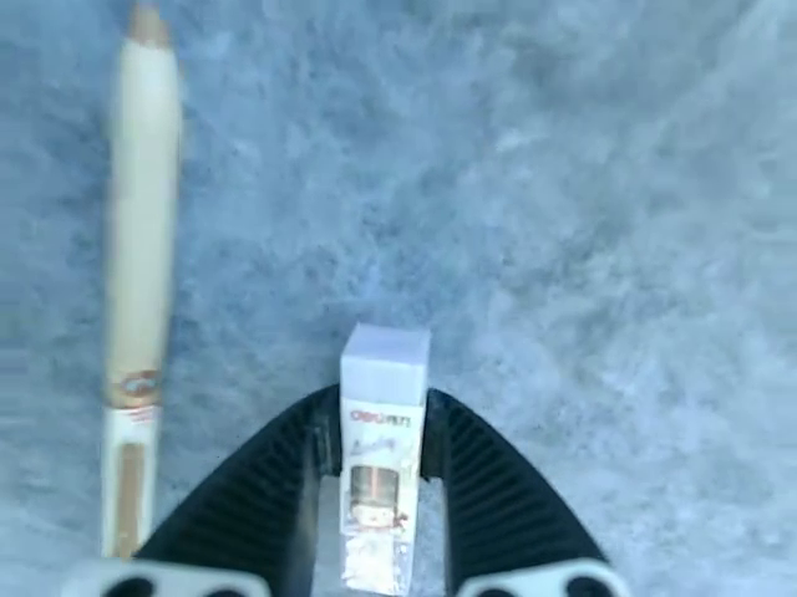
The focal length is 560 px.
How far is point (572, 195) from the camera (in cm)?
11.0
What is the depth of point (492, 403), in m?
0.131
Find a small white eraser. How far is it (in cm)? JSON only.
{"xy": [384, 373], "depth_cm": 10.8}
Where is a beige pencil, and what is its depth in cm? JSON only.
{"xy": [142, 224], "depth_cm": 10.9}
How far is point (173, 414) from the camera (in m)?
0.134
